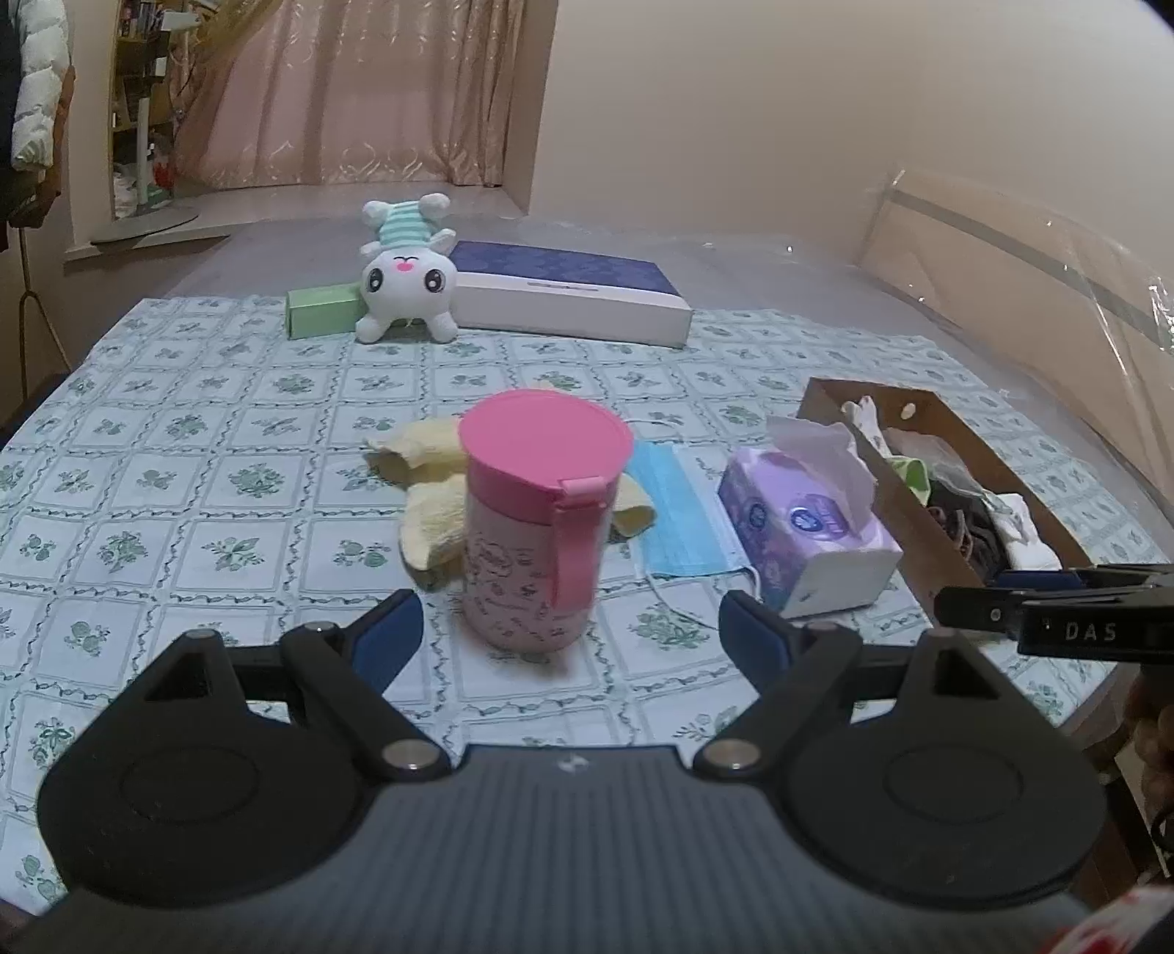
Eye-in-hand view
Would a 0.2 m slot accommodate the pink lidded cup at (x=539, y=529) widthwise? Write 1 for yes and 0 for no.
1

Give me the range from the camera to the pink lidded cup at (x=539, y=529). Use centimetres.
27.2 cm

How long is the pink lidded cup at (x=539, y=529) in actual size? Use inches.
6.4 in

